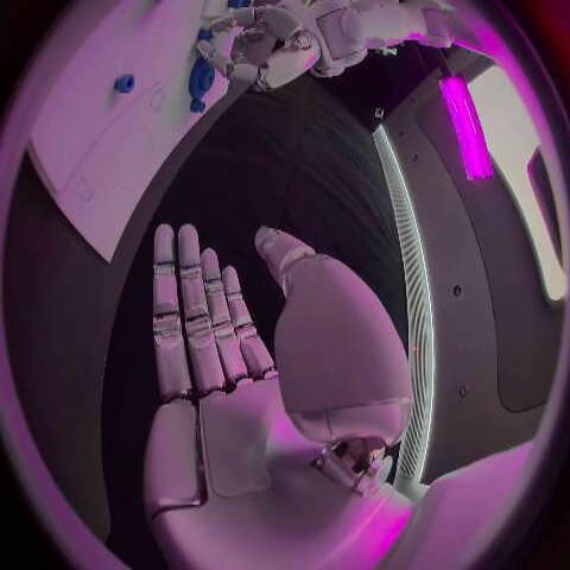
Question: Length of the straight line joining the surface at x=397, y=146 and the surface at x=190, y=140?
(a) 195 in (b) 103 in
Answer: (b)

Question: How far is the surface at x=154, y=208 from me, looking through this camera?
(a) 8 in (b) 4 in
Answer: (a)

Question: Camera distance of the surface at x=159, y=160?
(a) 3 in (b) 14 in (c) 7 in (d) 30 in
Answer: (c)

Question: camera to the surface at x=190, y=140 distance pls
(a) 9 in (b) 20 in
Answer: (a)

